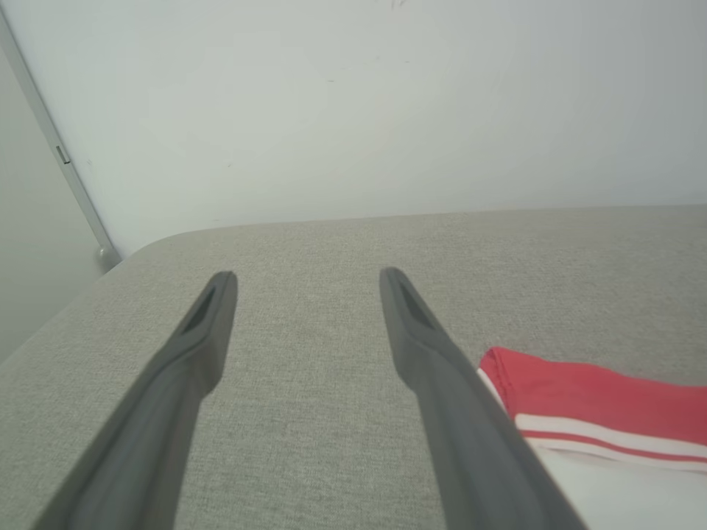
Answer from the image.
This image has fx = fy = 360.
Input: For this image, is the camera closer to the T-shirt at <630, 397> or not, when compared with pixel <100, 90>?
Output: Yes.
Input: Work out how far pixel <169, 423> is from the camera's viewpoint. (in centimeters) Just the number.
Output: 6
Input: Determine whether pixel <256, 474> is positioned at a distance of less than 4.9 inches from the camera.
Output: No.
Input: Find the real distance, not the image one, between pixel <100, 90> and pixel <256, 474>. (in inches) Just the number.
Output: 29
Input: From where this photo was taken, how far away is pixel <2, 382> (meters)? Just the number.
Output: 0.29
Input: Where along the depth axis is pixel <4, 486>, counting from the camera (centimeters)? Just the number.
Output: 21
